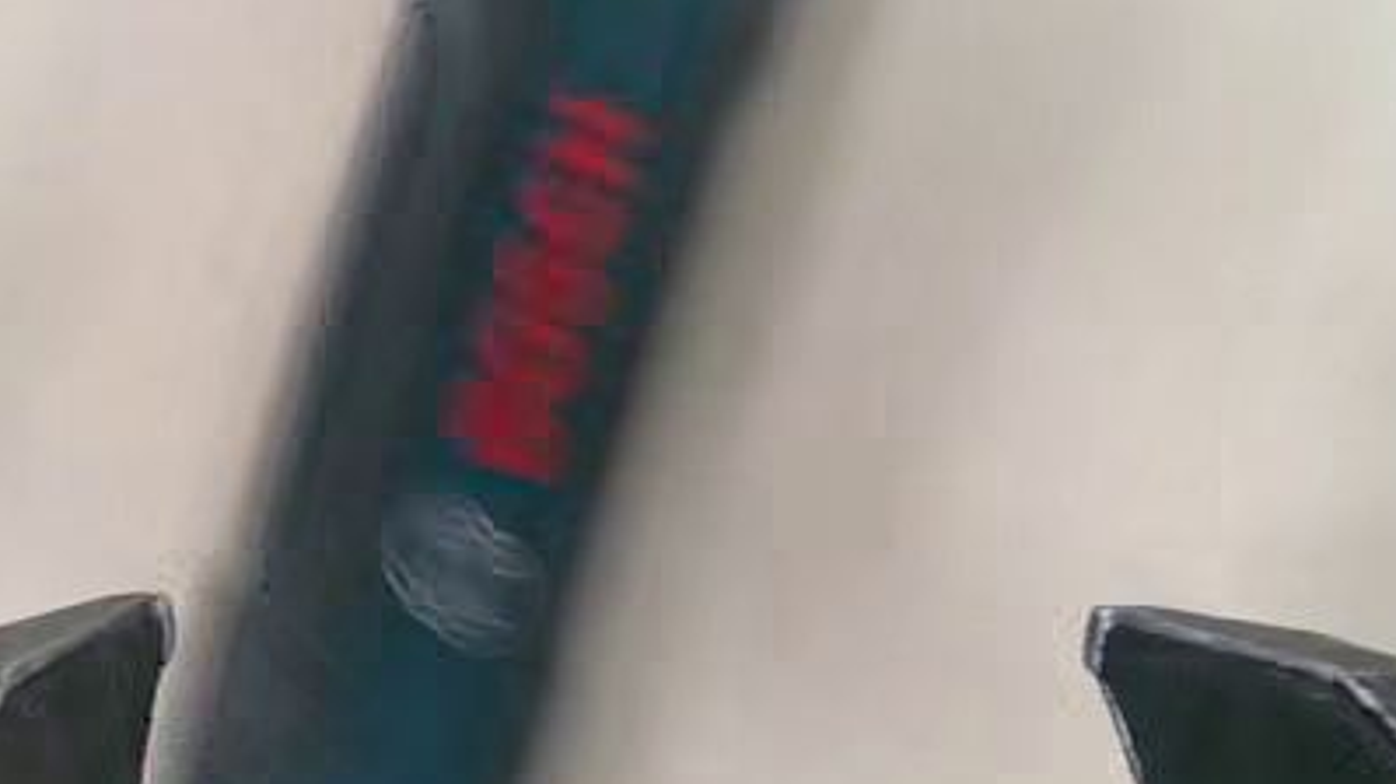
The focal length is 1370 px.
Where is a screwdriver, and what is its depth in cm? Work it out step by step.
Location: (533, 428)
Edges: (297, 344), (610, 447)
Apparent size = sqrt((610 - 297)^2 + (447 - 344)^2) = 330 px
Real size ≈ 3.5 cm
Depth = focal length * real size / apparent size = 1370 * 3.5 / 330 = 14.5 cm
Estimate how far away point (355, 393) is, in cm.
13.7
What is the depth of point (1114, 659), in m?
0.100
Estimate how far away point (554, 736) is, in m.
0.146
